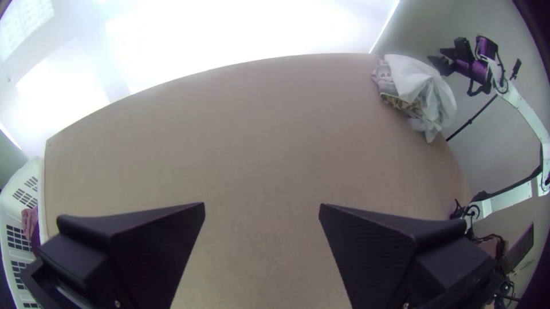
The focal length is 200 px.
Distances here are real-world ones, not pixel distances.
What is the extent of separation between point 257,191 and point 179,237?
250 mm

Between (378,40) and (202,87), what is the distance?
1.075m

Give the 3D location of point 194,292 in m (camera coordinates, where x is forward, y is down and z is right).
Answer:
(0.236, 0.202, -0.100)

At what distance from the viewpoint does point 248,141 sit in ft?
1.204

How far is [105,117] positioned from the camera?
0.346 metres

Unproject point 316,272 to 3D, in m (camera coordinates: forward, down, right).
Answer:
(0.275, 0.187, 0.090)

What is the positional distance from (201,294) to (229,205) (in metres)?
0.154

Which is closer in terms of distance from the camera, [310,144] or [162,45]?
[310,144]

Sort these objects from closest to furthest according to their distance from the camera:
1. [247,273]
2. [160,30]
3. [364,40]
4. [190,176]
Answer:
[247,273], [190,176], [160,30], [364,40]

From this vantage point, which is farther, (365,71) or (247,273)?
(365,71)

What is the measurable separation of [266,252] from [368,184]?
9.65 inches

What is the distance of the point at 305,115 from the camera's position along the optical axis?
418mm

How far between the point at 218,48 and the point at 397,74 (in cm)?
61.6

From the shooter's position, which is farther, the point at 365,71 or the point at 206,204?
the point at 365,71

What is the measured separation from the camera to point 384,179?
374 mm

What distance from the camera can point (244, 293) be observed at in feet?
0.810

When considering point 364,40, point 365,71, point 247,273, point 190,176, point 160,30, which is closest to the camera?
point 247,273

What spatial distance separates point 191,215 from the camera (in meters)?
0.092

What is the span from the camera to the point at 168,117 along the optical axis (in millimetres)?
368

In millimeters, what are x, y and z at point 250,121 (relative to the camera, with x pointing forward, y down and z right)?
(389, -73, -22)

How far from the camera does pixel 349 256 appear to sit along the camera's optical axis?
0.244 ft

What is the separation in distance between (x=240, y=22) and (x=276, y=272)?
2.329ft

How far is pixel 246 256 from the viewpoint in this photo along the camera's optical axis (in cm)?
27.5
